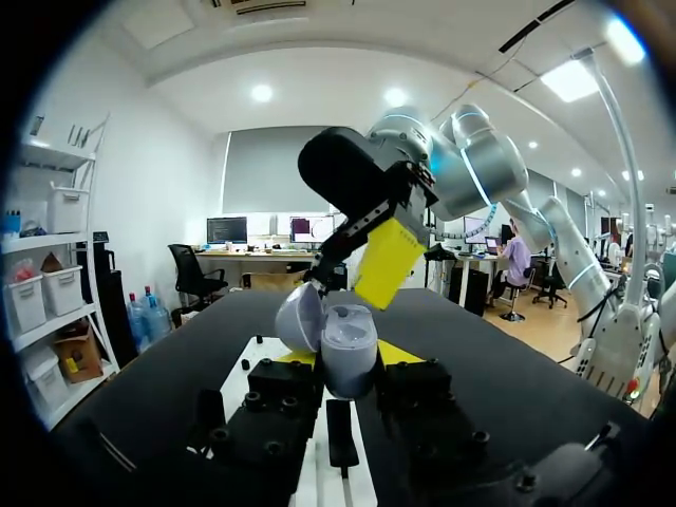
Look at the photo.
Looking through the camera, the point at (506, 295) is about 285 centimeters away.
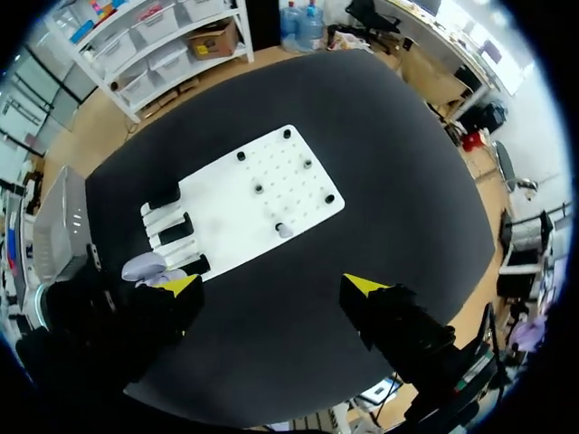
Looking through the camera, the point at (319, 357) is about 22 centimeters away.
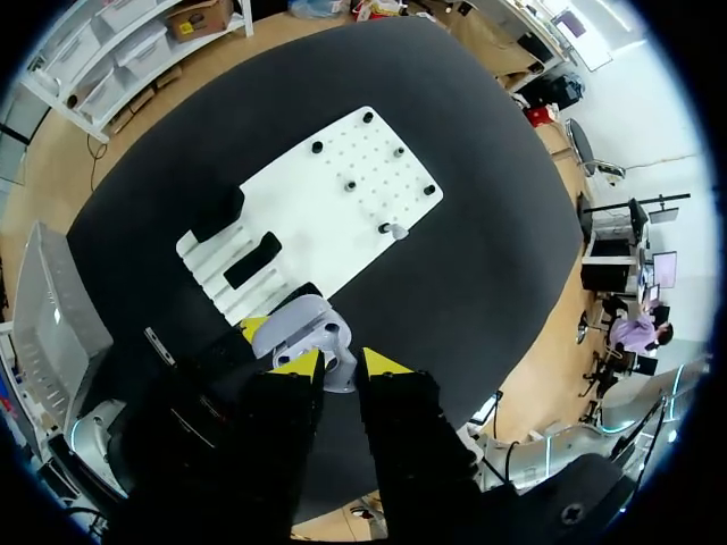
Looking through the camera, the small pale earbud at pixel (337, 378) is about 10 centimeters away.
